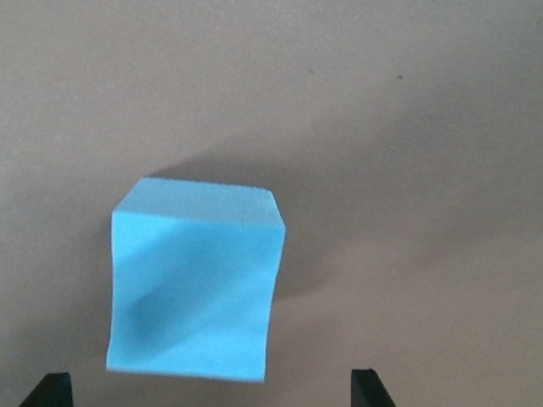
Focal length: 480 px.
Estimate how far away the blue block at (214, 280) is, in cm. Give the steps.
True span ≈ 5.2 cm
Edge pixels: (112, 272), (274, 285)
Apparent span = √((274 - 112)² + (285 - 272)²) = 163 px
Depth = focal length × true span / apparent span = 480 × 5.2 / 163 = 15.3 cm
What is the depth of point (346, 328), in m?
0.240
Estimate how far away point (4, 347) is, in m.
0.236
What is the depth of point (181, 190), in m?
0.194
